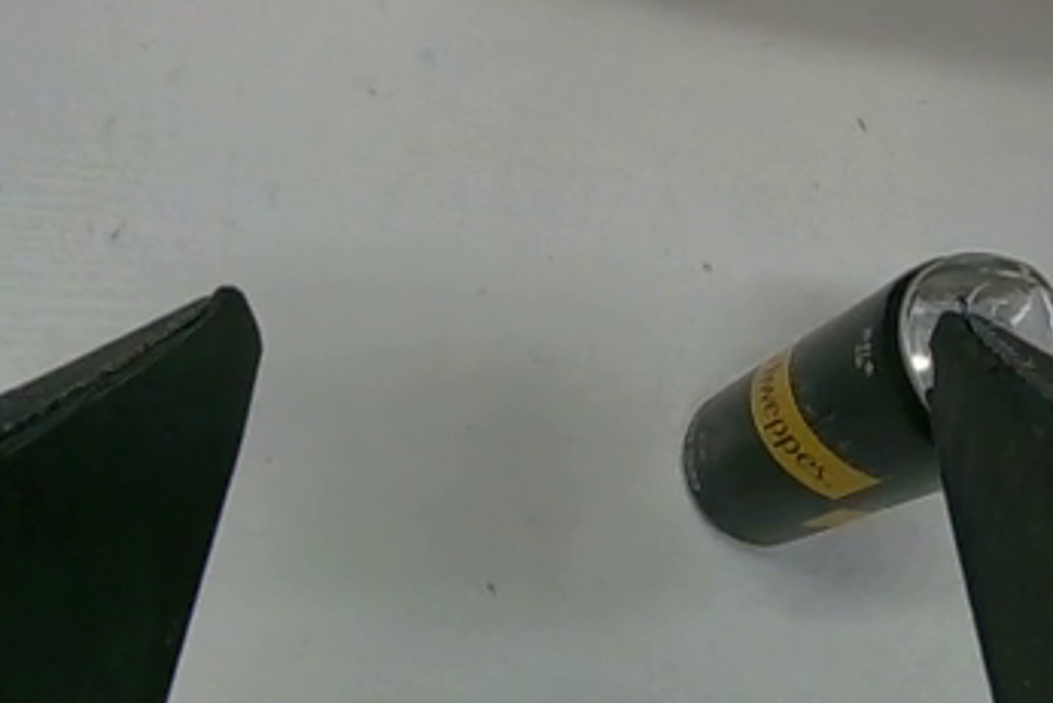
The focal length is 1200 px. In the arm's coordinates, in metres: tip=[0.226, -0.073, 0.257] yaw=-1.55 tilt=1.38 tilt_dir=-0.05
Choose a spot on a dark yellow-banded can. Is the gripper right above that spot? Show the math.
Dark yellow-banded can: at (835, 427)
Where the gripper would land: (311, 603)
Gap right in the picture ≈ 0.118 m
Gap up in the picture ≈ 0.040 m
Picture right, in the arm's axes = (cos(yaw), sin(yaw)) = (cos(-1.55), sin(-1.55)) = (0.021, -1.000)
Picture up, in the arm's axes = (-sin(yaw), cos(yaw)) = (1.000, 0.021)
Move = gap right × picture right + gap up × picture up = 0.118 × (0.021, -1.000) + 0.040 × (1.000, 0.021) = (0.042, -0.117) m
Goal = tip + move = (0.226, -0.073) + (0.042, -0.117) = (0.268, -0.190) m
Distance to move = √(0.042² + (-0.117)²) = 0.124 m
Lined up (within 0.02 m)? 0.124 ≥ 0.02, so no
